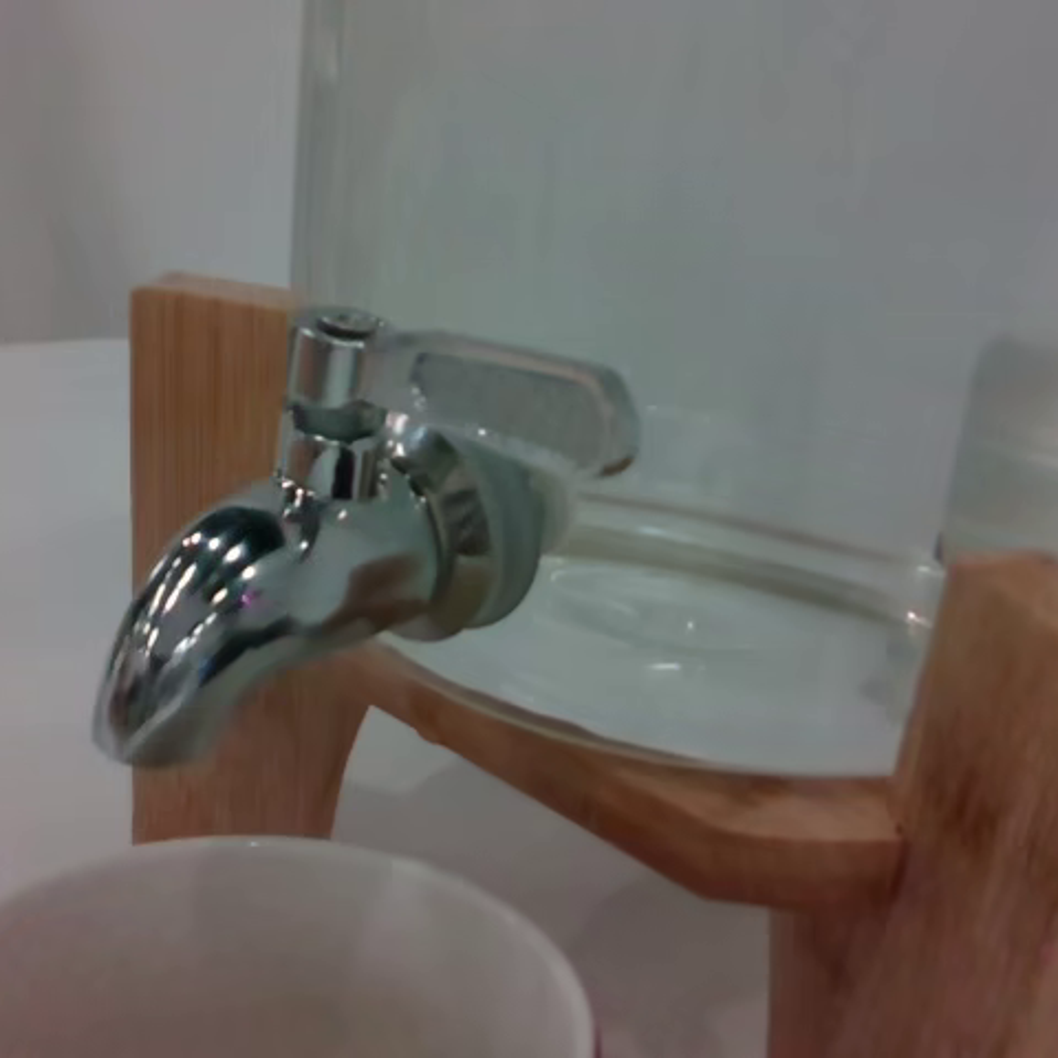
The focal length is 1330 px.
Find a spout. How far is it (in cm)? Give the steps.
Pixel: (283, 574)
Edge pixels: (97, 702), (415, 499)
Span in pixels = sqrt((415 - 97)^2 + (702 - 499)^2) = 377 px
Real span ≈ 4.8 cm
Depth = focal length * real span / span in pixels = 1330 * 4.8 / 377 = 16.9 cm
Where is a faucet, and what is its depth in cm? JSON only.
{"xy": [411, 508], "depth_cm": 17.9}
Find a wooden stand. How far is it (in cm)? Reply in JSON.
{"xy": [955, 902], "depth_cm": 18.1}
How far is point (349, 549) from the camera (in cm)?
17.4
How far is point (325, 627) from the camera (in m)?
0.17
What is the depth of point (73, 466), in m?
0.55
